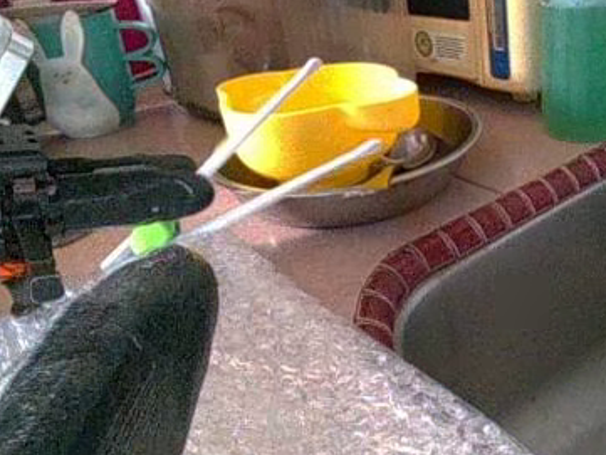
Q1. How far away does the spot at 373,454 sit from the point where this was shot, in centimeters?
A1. 19.4 cm

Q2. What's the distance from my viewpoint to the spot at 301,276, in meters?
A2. 0.328 m

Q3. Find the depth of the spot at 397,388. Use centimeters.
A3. 21.8 cm

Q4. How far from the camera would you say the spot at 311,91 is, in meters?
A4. 0.439 m

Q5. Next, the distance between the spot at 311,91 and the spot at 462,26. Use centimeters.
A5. 12.0 cm

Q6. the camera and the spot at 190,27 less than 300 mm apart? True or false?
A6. false

